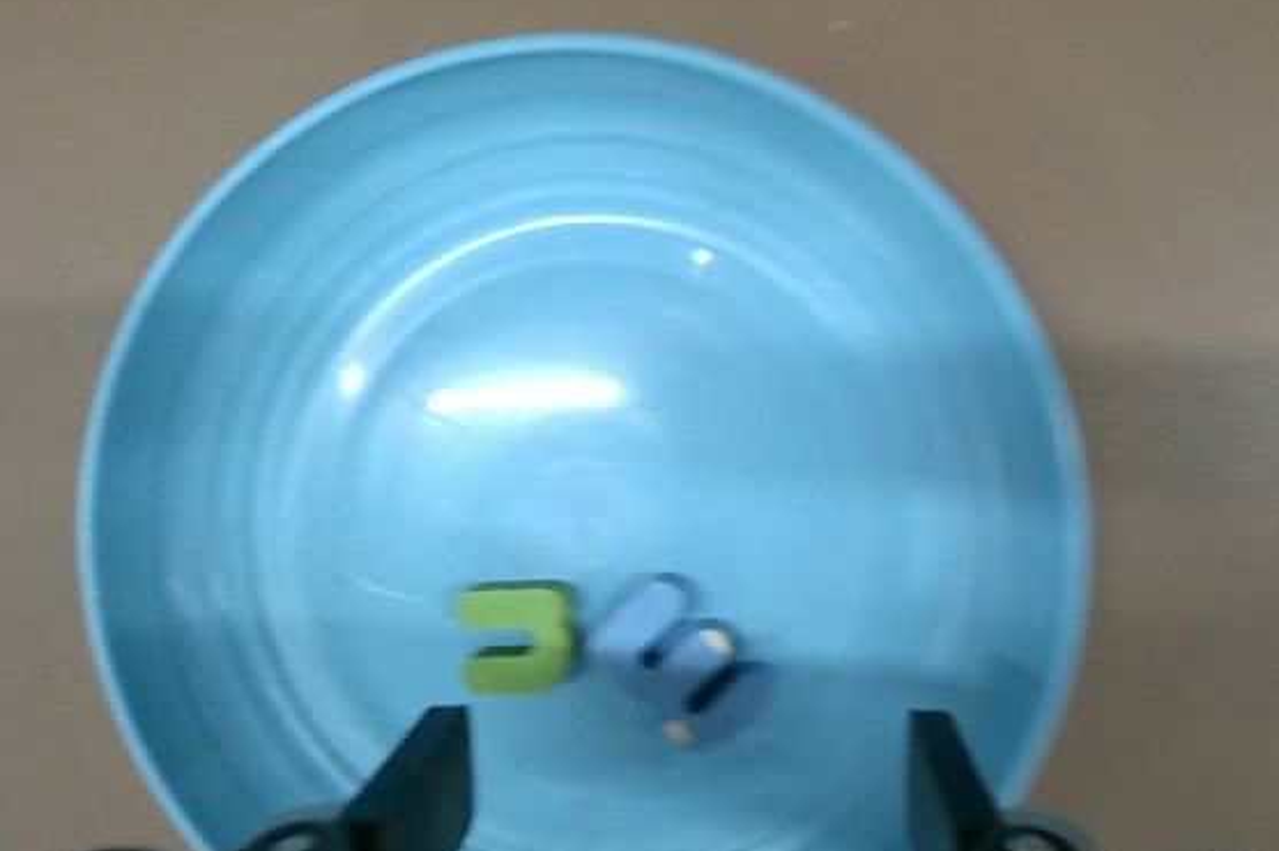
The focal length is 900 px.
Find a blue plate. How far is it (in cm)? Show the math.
Location: (578, 288)
Edge pixels: (81, 507), (1089, 507)
Size in pixels = 1089 - 81 = 1008 px
Actual size ≈ 19.6 cm
Depth = focal length · actual size / size in pixels = 900 · 19.6 / 1008 = 17.5 cm
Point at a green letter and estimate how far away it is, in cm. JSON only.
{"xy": [518, 640], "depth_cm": 19.5}
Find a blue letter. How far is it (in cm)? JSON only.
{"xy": [684, 663], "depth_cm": 19.0}
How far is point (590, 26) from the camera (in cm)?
19.1
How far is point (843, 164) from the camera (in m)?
0.171
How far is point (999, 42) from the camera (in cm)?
18.9
